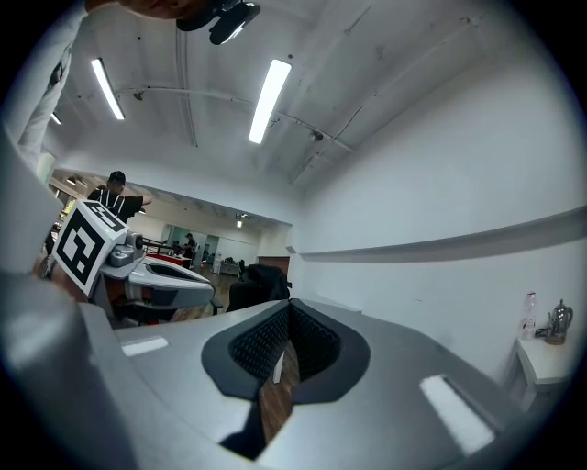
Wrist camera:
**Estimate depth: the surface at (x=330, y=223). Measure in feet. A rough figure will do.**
7

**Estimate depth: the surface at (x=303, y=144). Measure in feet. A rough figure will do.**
8

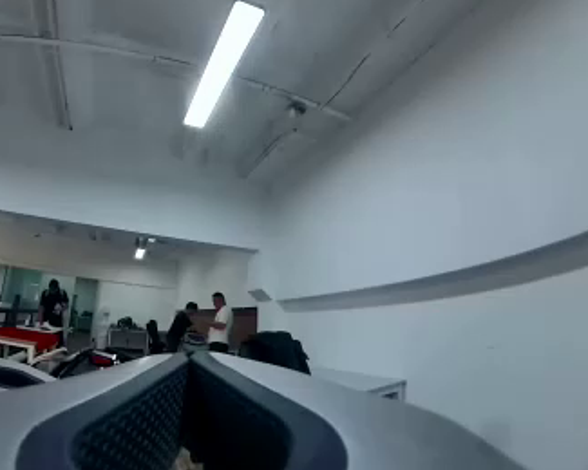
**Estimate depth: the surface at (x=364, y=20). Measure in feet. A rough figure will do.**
6

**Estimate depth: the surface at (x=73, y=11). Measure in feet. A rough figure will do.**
4

